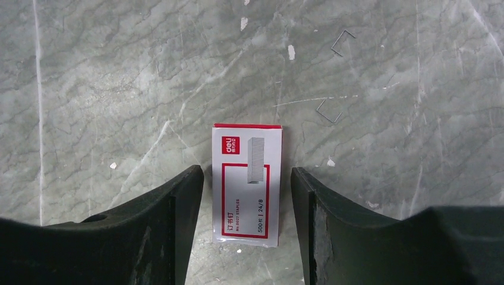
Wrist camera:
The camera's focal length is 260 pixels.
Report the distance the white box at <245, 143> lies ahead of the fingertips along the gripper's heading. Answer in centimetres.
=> Estimated 0.9 centimeters.
